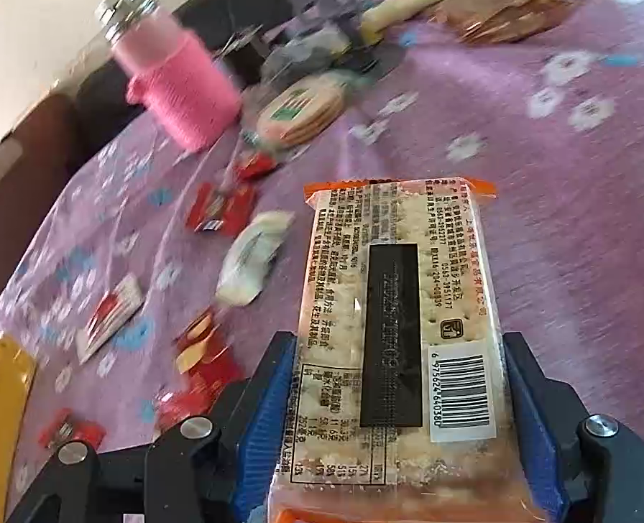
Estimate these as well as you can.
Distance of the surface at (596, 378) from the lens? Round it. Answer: Maybe 11 cm.
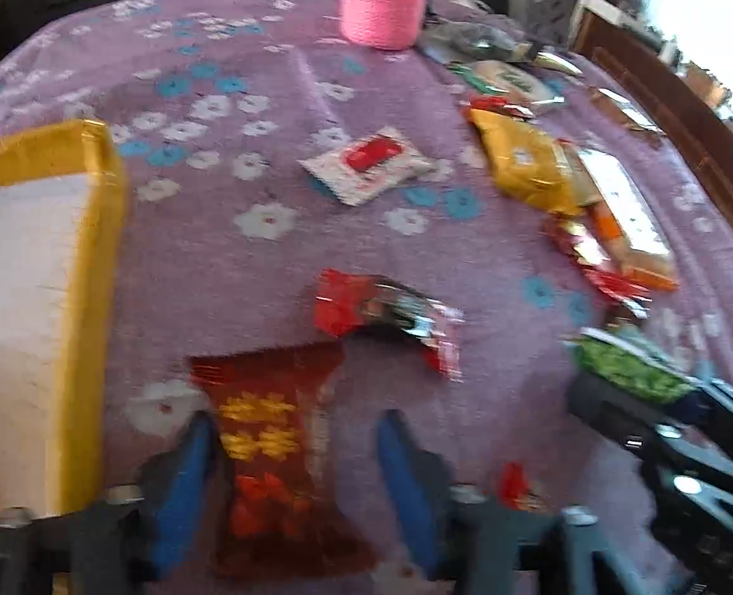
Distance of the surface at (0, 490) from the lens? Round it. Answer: Maybe 8 cm.
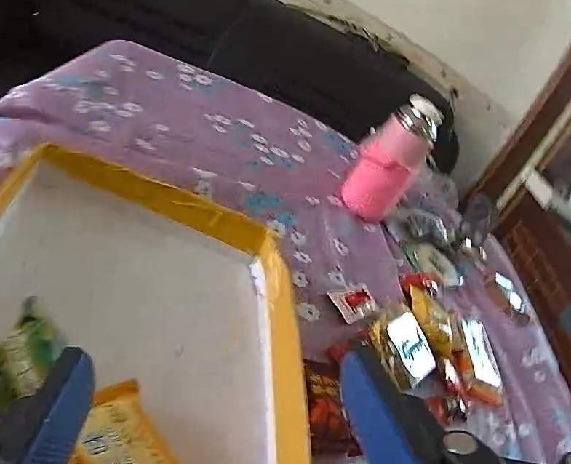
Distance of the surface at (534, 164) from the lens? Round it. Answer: Maybe 159 cm.
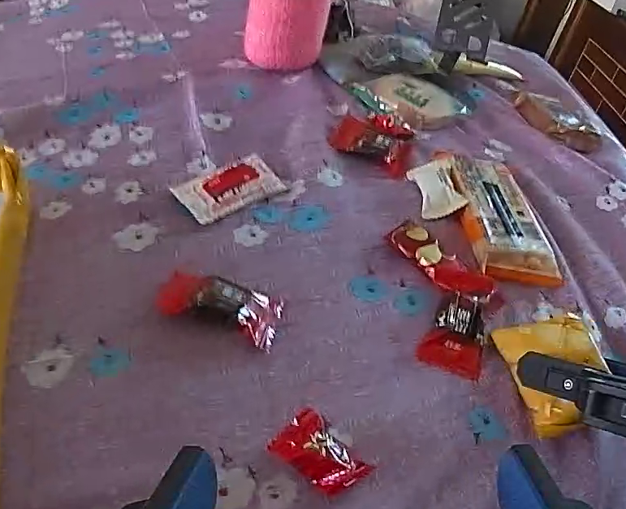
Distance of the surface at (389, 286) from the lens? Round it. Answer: Maybe 29 cm.
